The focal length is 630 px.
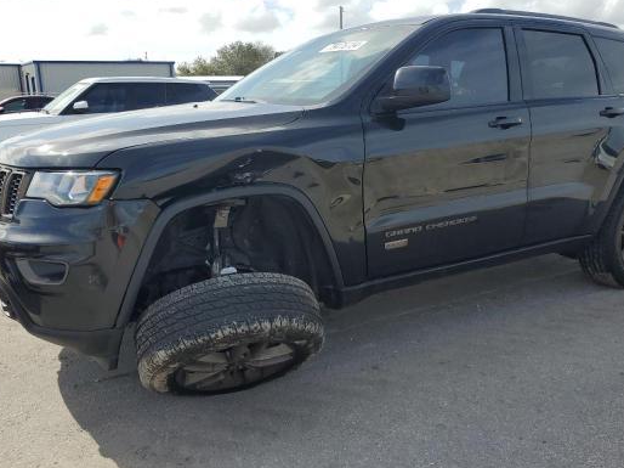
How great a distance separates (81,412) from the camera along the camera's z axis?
9.89 ft

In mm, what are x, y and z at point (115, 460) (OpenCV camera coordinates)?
(-806, 929, 2634)

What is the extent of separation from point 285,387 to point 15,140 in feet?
5.83

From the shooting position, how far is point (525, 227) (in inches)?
146

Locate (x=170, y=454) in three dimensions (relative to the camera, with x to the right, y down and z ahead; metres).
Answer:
(-0.59, 0.91, 2.66)

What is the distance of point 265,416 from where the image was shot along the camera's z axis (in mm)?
2919

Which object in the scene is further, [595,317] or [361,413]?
[595,317]

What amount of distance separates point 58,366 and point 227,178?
162cm

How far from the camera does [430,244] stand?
330 cm

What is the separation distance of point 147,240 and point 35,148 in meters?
0.66

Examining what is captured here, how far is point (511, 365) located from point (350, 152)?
1.44 meters

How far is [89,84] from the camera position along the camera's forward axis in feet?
33.3

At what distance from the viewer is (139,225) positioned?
250 centimetres

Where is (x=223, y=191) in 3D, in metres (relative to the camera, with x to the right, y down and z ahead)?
(-0.37, -0.18, 2.65)

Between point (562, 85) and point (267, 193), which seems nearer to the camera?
point (267, 193)

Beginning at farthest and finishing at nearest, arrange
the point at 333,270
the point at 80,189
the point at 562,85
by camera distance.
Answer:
the point at 562,85, the point at 333,270, the point at 80,189

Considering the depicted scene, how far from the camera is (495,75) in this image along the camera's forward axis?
3625 mm

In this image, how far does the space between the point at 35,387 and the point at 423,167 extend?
227cm

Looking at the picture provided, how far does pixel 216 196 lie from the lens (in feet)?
8.64

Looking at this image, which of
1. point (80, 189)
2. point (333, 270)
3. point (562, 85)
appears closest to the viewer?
point (80, 189)

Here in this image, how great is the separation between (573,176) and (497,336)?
43.7 inches

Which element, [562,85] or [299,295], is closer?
[299,295]

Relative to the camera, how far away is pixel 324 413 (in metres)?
2.91
